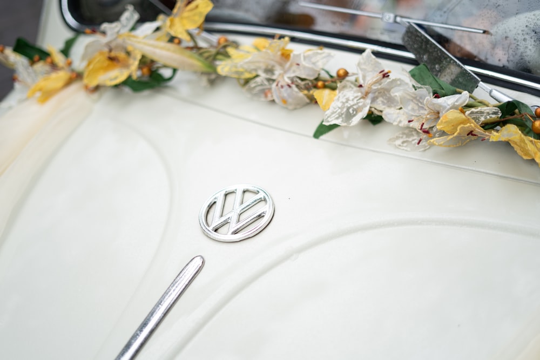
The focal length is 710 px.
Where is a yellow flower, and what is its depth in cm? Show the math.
Position in the image: (257, 59)
Edge pixels: (217, 69), (291, 51)
Span in the image = √((291 − 217)² + (69 − 51)²) = 76 px
Actual span ≈ 9.0 cm
Depth = focal length × actual span / span in the image = 710 × 9.0 / 76 = 84.1 cm
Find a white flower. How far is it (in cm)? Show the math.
Position in the image: (276, 71)
Edge pixels: (218, 66), (318, 75)
Span in the image = √((318 − 218)² + (75 − 66)²) = 100 px
Actual span ≈ 11.7 cm
Depth = focal length × actual span / span in the image = 710 × 11.7 / 100 = 83.1 cm
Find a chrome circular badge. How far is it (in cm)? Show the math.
Position in the image: (236, 213)
Edge pixels: (201, 224), (271, 201)
Span in the image = √((271 − 201)² + (224 − 201)²) = 74 px
Actual span ≈ 8.1 cm
Depth = focal length × actual span / span in the image = 710 × 8.1 / 74 = 77.7 cm
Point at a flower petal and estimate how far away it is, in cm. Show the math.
Position in the image: (170, 55)
Edge pixels: (125, 39), (214, 70)
Span in the image = √((214 − 125)² + (70 − 39)²) = 94 px
Actual span ≈ 11.9 cm
Depth = focal length × actual span / span in the image = 710 × 11.9 / 94 = 89.9 cm
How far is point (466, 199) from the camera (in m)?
0.724
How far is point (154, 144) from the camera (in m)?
0.877
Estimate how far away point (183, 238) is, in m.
0.772
